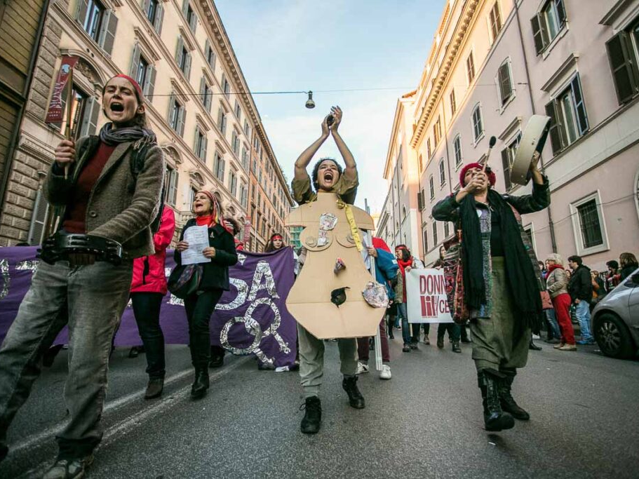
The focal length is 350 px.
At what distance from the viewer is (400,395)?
3139 millimetres

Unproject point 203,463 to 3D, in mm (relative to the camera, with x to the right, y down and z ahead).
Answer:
(-586, 1131, 1765)

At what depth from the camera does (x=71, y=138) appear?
1955mm

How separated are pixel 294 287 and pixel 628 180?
35.0 feet

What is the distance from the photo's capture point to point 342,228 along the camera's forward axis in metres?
2.62

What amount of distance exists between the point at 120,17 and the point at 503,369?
1832 centimetres

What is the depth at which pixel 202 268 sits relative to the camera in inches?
129

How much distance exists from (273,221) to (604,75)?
40.2 metres

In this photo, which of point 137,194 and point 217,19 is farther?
point 217,19

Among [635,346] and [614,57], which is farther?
[614,57]

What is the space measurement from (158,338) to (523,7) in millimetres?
17944

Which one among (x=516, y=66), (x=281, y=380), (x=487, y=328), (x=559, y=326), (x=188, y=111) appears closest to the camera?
(x=487, y=328)

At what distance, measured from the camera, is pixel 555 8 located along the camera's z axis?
1194 cm

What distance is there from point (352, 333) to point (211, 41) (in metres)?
27.2

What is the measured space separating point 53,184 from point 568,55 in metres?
14.7

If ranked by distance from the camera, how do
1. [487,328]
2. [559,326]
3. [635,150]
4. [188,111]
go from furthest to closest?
1. [188,111]
2. [635,150]
3. [559,326]
4. [487,328]

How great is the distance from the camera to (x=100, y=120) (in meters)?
13.3

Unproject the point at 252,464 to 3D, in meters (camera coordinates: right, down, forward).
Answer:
(-0.33, 1.13, 1.75)

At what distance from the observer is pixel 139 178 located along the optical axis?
184cm

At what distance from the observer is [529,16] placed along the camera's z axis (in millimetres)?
13479

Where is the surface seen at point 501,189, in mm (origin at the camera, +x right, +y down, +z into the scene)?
(8386, -2293, 15674)

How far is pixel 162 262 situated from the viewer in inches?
130

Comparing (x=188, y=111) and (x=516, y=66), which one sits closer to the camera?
(x=516, y=66)
